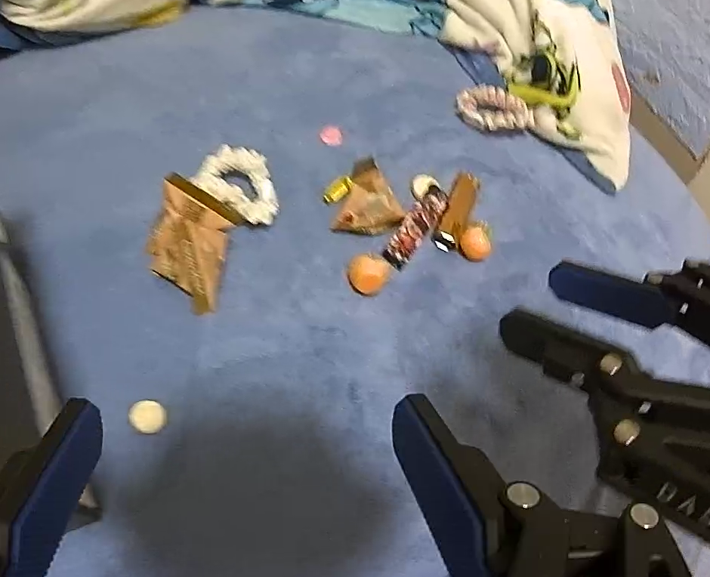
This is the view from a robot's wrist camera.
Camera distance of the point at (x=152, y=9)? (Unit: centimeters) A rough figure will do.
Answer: About 43cm
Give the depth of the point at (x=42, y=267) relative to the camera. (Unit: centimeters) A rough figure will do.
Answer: About 27cm
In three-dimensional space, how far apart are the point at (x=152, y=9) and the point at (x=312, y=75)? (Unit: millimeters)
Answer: About 218mm
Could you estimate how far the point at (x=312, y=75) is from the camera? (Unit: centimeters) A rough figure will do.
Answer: About 43cm
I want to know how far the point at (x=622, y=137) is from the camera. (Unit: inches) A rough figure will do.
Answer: About 17in
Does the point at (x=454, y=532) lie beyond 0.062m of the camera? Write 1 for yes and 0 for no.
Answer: 1
